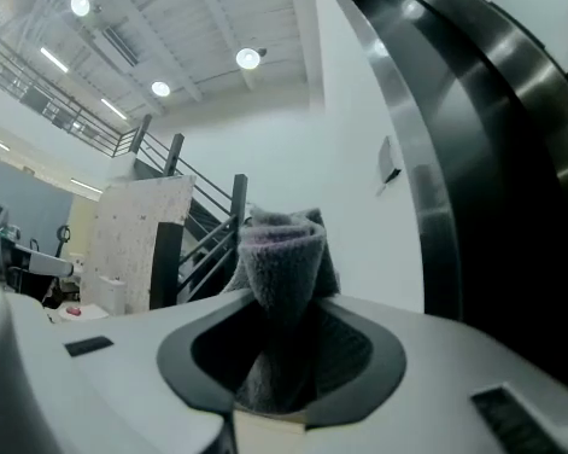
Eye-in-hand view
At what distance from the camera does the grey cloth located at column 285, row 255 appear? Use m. 0.08
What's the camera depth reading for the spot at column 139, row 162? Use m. 3.20
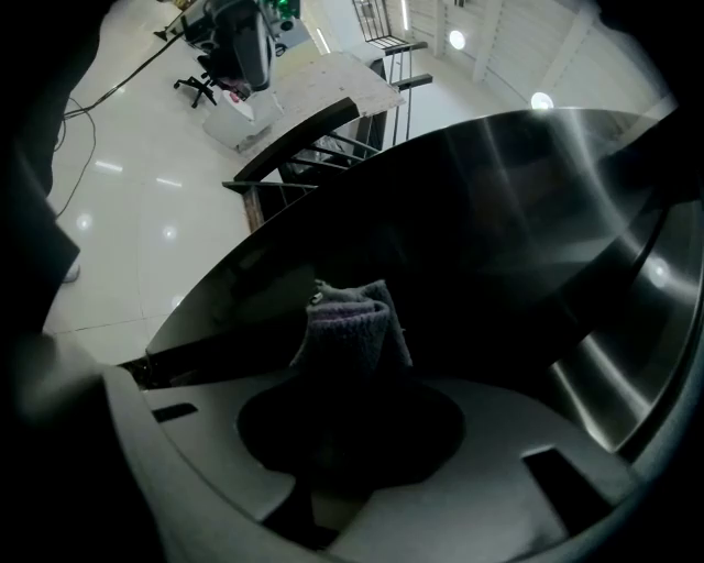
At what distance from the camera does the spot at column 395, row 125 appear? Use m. 1.98
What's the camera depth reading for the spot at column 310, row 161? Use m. 1.45
